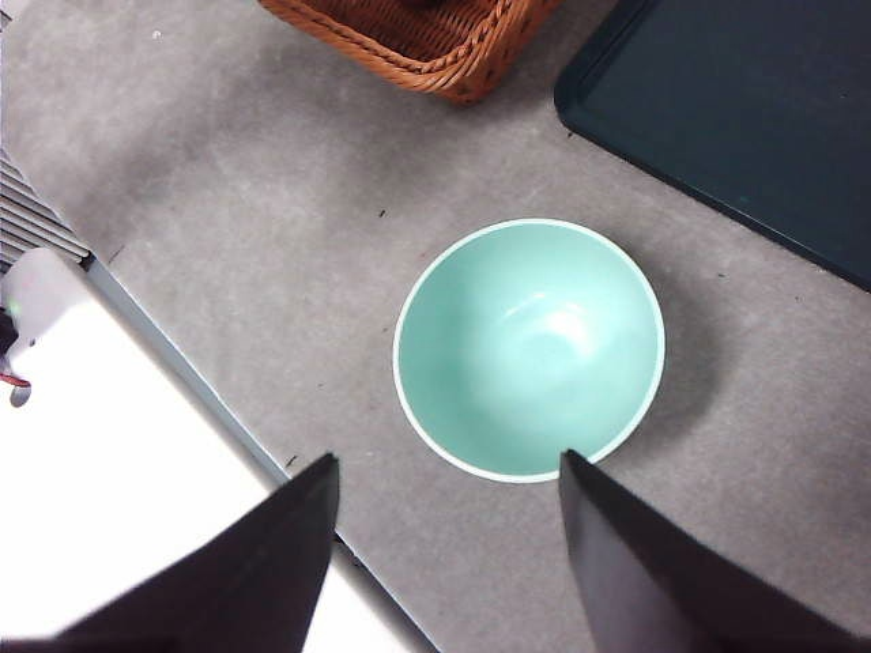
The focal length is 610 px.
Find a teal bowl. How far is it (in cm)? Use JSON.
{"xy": [531, 339], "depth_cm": 32.5}
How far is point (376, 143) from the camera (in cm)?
40.1
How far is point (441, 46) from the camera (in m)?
0.40
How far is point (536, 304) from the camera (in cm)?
32.6
